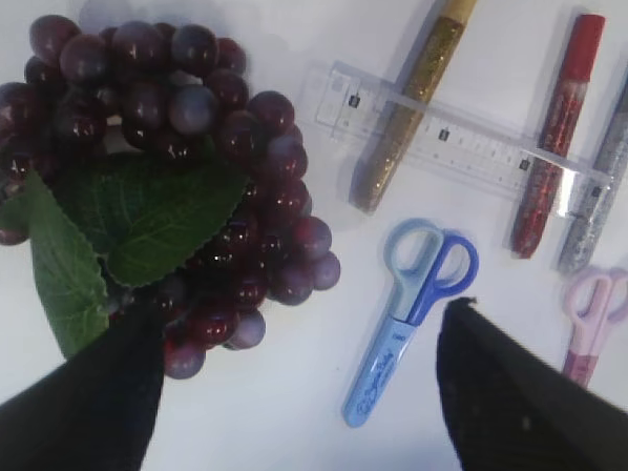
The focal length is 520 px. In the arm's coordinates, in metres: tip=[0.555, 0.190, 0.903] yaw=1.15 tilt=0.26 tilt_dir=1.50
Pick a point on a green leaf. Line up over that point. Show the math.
Green leaf: pixel (202, 197)
Where the gripper would land: (249, 232)
Offset right in the image ≈ -0.017 m
Offset up in the image ≈ 0.013 m
Image right, in the arm's axes = (cos(yaw), sin(yaw)) = (cos(1.15), sin(1.15)) = (0.408, 0.913)
Image up, in the arm's axes = (-sin(yaw), cos(yaw)) = (-0.913, 0.408)
Move = offset right · image right + offset up · image up = -0.017 · (0.408, 0.913) + 0.013 · (-0.913, 0.408) = (-0.019, -0.010) m
New position = tip + move = (0.555, 0.190) + (-0.019, -0.010) = (0.536, 0.180) m
Length of the move = √((-0.019)² + (-0.010)²) = 0.021 m
Already lined up (within 0.02 m)? 0.021 ≥ 0.02, so no
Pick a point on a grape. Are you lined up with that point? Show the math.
Grape: pixel (53, 32)
Where the gripper would land: (249, 232)
Offset right in the image ≈ -0.065 m
Offset up in the image ≈ 0.069 m
Image right, in the arm's axes = (cos(yaw), sin(yaw)) = (cos(1.15), sin(1.15)) = (0.408, 0.913)
Image up, in the arm's axes = (-sin(yaw), cos(yaw)) = (-0.913, 0.408)
Move = offset right · image right + offset up · image up = -0.065 · (0.408, 0.913) + 0.069 · (-0.913, 0.408) = (-0.090, -0.031) m
New position = tip + move = (0.555, 0.190) + (-0.090, -0.031) = (0.465, 0.159) m
Length of the move = √((-0.090)² + (-0.031)²) = 0.095 m
Lined up (within 0.02 m)? 0.095 ≥ 0.02, so no
